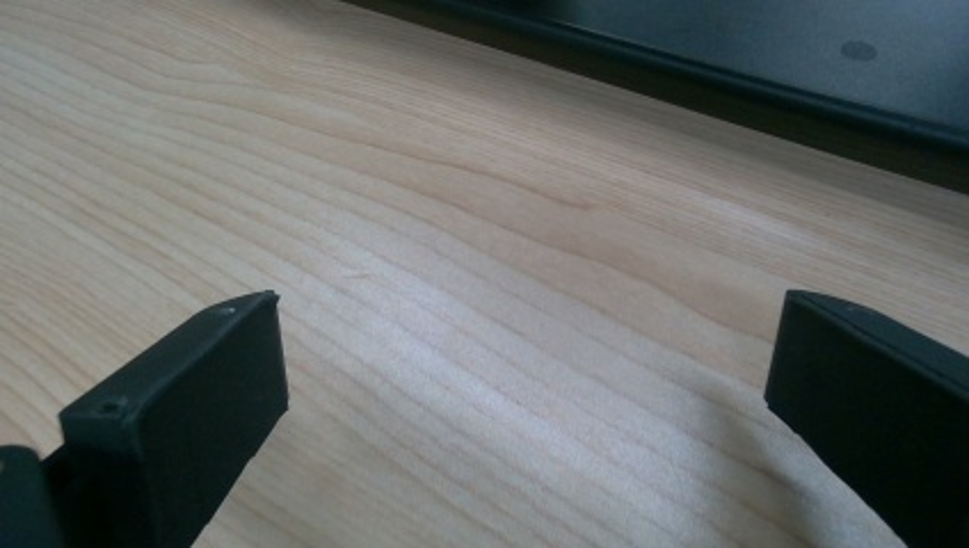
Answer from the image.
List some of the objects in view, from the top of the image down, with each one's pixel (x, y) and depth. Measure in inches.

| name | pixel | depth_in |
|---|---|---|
| black flat plastic object | [878, 83] | 5.5 |
| black flat plastic object | [885, 405] | 3.1 |
| black flat plastic object | [149, 455] | 2.6 |

